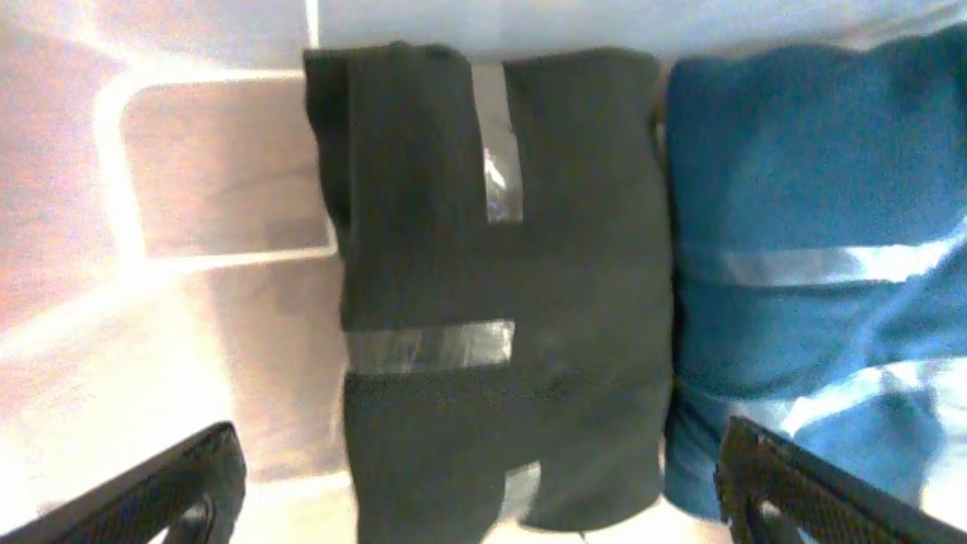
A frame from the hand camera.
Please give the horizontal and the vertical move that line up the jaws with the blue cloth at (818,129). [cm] 11.3 to the right; 4.4 up
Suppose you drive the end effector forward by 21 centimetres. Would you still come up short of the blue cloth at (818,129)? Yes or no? no
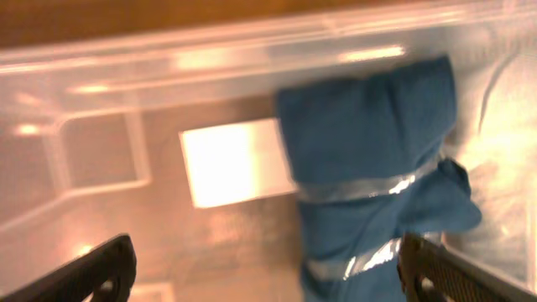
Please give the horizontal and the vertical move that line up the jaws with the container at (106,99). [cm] 14.5 to the left; 0.8 up
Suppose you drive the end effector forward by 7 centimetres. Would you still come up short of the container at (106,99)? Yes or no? yes
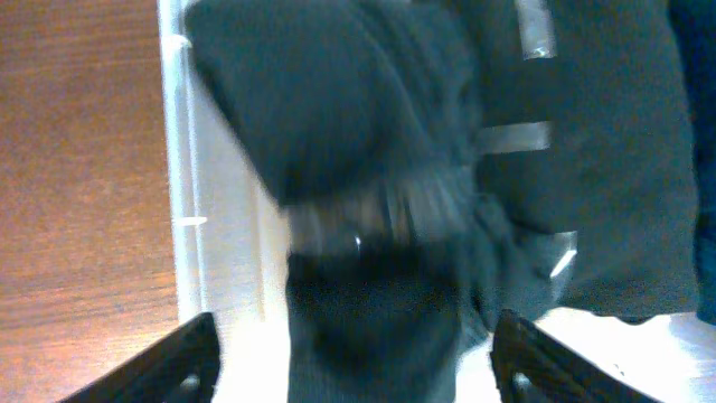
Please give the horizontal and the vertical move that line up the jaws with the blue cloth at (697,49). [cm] 16.9 to the right; 6.1 up
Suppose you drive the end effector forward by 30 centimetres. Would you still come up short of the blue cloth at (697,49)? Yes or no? no
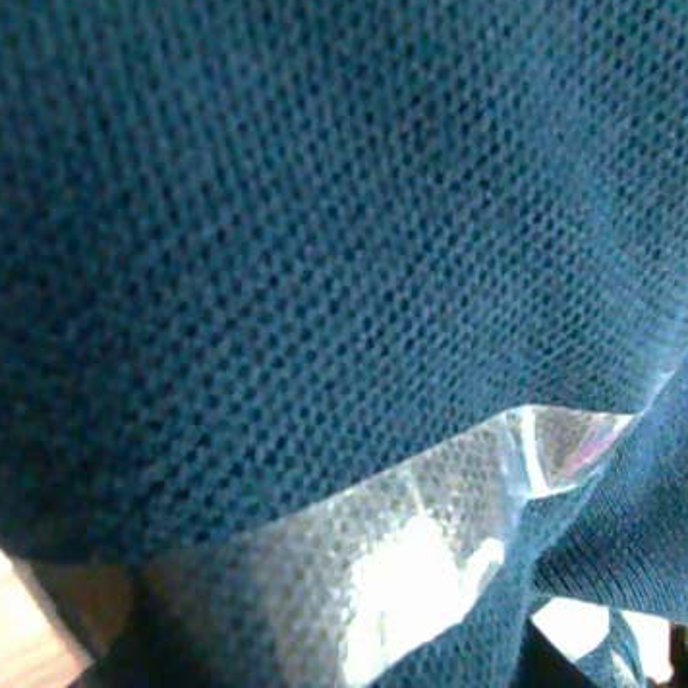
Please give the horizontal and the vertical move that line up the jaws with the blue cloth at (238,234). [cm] 0.8 to the left; 5.5 up
